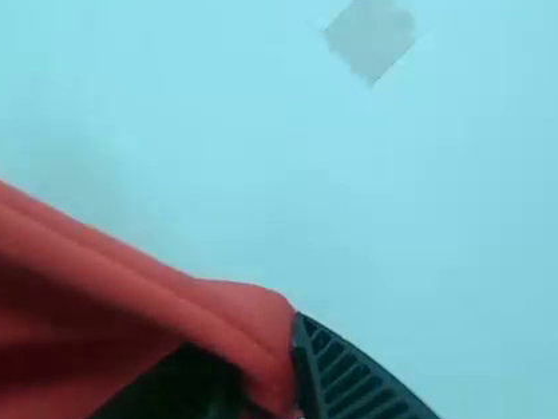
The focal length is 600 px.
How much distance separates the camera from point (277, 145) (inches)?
20.8 in
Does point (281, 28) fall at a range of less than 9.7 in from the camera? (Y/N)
N
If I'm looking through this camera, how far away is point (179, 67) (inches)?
20.6 in
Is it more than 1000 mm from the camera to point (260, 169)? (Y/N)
N
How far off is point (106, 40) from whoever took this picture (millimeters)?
527 mm
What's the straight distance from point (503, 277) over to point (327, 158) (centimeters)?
19.2 cm
